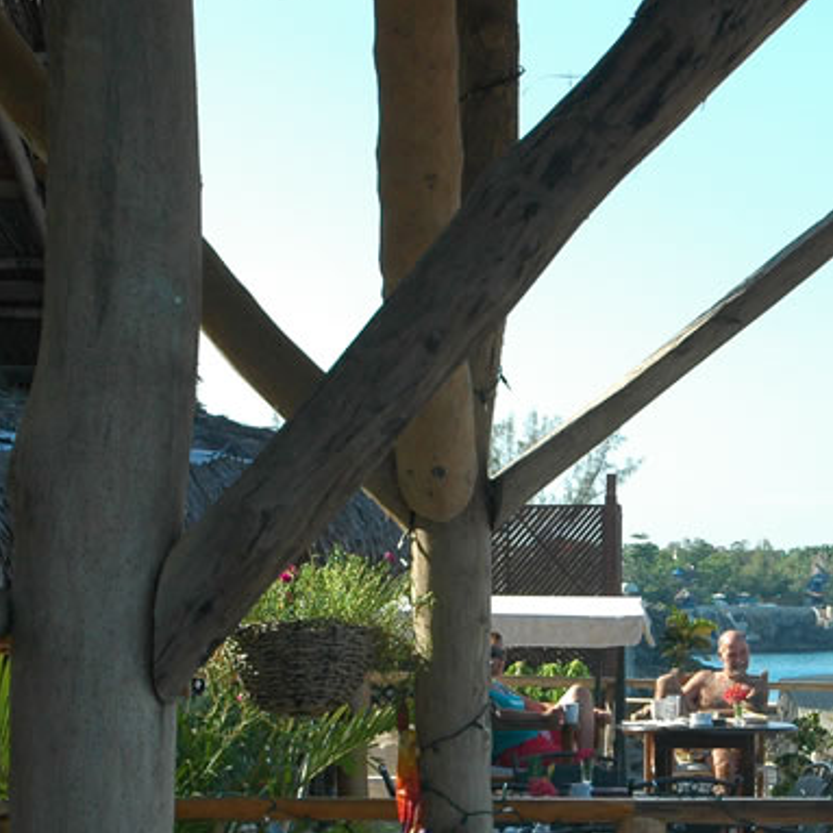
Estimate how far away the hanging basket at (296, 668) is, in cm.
400.4
